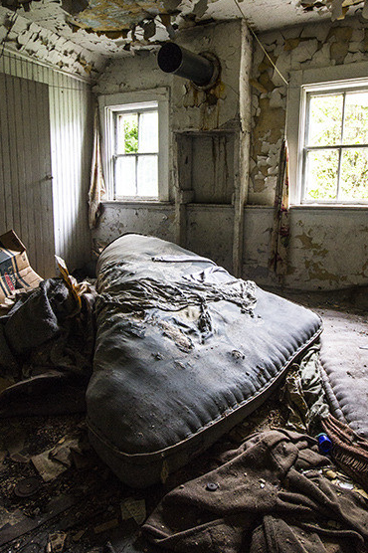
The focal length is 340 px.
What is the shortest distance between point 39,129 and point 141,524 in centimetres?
407

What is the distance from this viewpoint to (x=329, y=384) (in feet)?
6.30

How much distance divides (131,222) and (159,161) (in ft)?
3.11

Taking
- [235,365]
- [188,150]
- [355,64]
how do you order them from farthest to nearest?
[188,150]
[355,64]
[235,365]

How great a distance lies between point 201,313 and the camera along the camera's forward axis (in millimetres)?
2057

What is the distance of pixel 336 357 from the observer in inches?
85.0

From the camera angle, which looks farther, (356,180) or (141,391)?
(356,180)

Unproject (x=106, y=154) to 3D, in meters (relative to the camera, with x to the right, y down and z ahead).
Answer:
(-1.14, -1.83, 4.99)

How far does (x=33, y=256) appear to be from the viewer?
425 cm

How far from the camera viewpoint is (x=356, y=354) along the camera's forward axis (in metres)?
2.22

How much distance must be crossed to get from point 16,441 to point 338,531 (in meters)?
1.48

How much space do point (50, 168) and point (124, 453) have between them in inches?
149

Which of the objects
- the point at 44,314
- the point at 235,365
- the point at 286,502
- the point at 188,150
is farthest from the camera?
the point at 188,150

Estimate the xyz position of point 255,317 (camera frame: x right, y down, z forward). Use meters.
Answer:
(0.47, 0.26, 2.21)

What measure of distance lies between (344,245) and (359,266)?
275 millimetres

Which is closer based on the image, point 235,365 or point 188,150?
point 235,365

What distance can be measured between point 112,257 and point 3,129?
79.7 inches

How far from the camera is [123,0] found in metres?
3.23

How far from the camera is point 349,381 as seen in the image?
189 cm

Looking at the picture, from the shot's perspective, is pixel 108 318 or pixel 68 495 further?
pixel 108 318

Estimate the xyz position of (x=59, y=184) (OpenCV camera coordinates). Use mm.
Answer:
(-1643, -1240, 4537)

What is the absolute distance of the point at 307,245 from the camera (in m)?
3.83

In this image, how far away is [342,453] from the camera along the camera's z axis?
154 centimetres
